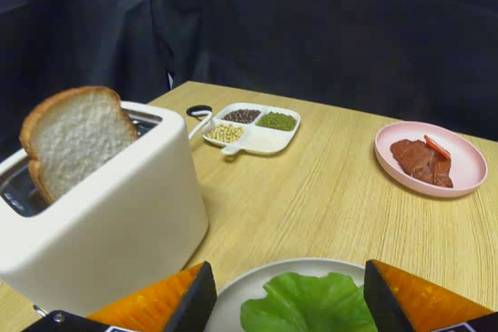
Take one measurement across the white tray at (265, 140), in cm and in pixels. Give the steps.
True size ≈ 16.3 cm
Edges: (207, 126), (294, 133)
Size in the image = √((294 - 207)² + (133 - 126)²) = 87 px
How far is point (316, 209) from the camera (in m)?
0.385
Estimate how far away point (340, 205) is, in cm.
39.5
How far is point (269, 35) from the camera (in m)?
0.798
